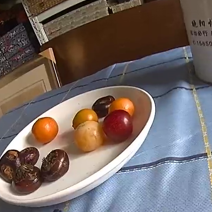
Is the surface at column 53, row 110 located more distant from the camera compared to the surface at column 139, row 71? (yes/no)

No

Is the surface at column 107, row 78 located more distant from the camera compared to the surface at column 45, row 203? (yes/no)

Yes

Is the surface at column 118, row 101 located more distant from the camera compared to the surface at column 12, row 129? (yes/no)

No

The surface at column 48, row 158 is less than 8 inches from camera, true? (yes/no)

No

